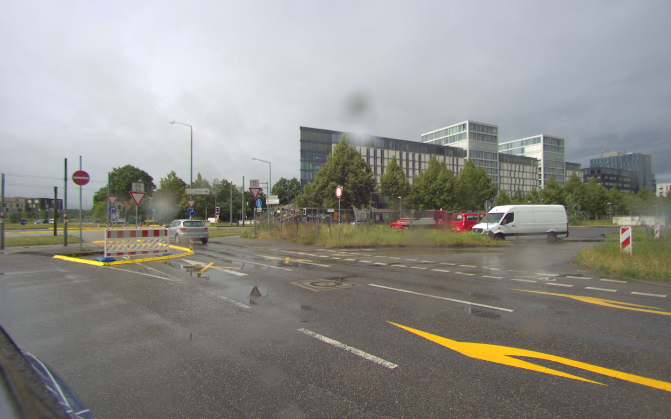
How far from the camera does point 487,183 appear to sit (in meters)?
68.7

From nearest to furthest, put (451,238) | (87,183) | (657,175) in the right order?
(657,175), (87,183), (451,238)

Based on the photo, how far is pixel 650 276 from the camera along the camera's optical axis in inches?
336

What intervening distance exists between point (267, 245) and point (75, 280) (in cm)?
1068

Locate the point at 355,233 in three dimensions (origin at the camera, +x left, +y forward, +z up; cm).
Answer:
(-148, 2003, -141)

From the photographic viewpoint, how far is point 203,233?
19.5m

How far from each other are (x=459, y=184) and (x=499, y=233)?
43.1 metres

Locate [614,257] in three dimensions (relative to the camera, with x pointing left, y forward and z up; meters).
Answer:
(-8.23, 10.09, -1.39)

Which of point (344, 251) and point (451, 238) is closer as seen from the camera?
point (344, 251)

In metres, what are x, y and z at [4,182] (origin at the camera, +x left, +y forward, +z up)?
(15.97, 17.09, 1.22)

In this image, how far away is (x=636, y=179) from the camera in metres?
9.71

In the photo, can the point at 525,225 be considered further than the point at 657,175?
Yes

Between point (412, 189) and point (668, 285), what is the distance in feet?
194

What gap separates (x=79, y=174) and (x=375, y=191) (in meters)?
44.3

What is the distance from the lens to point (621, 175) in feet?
32.4

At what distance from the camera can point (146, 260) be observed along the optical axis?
39.4ft

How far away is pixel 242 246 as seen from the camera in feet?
61.0

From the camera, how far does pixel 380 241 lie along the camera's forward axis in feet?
62.0

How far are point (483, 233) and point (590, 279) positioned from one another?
11.6 meters

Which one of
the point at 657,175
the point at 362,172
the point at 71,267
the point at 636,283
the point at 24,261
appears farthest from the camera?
the point at 362,172

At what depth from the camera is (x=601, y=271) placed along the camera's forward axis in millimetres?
9747

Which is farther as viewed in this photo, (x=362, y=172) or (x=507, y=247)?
(x=362, y=172)

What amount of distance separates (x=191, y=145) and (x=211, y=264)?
22.8 metres
